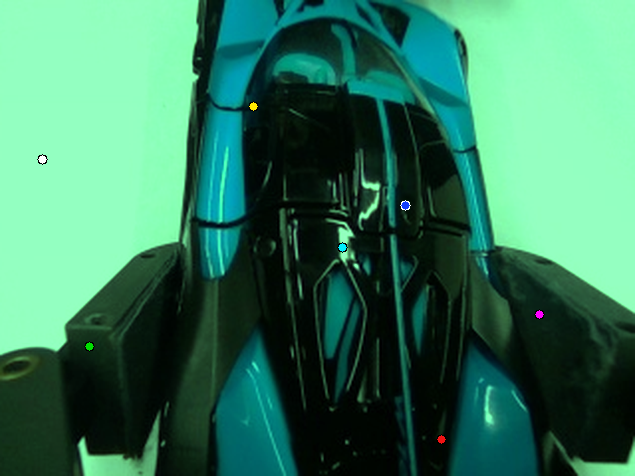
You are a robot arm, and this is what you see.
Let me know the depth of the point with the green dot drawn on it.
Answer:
It's about 60 millimeters away.
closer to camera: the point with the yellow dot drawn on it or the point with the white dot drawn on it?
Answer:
Should be the point with the yellow dot drawn on it.
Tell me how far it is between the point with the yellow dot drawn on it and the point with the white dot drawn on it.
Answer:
The distance is about 74 millimeters.
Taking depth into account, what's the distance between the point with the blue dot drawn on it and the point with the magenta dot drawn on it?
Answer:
It's about 30 millimeters.
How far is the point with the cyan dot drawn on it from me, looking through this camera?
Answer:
72 millimeters, roughly.
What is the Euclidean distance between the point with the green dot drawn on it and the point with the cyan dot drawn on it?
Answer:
approx 41 millimeters
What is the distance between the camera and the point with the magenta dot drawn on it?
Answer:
Maybe 77 millimeters.
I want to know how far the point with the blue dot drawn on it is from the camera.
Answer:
I'd estimate 76 millimeters.
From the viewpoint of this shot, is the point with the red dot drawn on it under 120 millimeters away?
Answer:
yes
